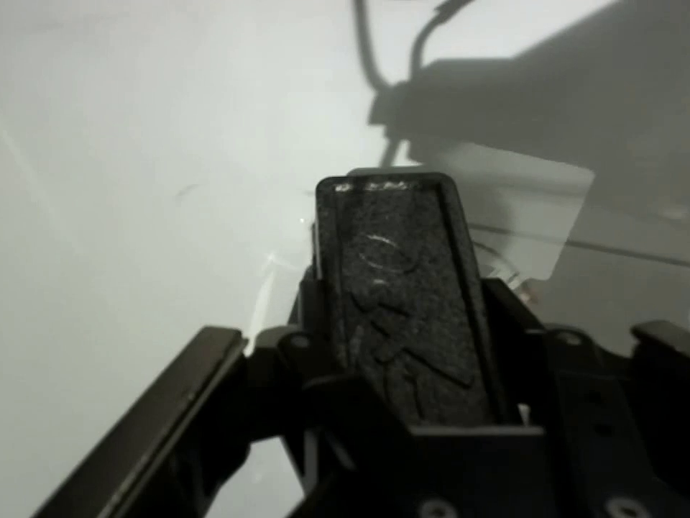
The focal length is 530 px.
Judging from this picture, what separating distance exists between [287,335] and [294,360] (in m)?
0.01

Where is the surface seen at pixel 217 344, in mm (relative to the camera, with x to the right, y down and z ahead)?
(-29, 19, 118)

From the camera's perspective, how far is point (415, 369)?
0.14 metres

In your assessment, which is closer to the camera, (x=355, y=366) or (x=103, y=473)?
(x=103, y=473)

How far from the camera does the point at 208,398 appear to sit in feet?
0.34

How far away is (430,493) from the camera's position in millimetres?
73

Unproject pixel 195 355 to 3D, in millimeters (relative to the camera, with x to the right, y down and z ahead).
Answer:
(-33, 21, 115)

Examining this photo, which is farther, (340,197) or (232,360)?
(340,197)

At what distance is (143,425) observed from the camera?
0.09m

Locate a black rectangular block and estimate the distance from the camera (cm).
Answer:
(395, 238), 16.5 cm

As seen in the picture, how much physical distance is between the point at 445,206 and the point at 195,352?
0.312 feet

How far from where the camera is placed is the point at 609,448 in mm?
86

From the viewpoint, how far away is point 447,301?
0.502 feet

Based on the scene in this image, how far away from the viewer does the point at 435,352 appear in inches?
5.60

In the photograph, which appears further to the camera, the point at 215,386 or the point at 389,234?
the point at 389,234

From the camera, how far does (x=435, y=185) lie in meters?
0.18

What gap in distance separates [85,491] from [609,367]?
0.11 m
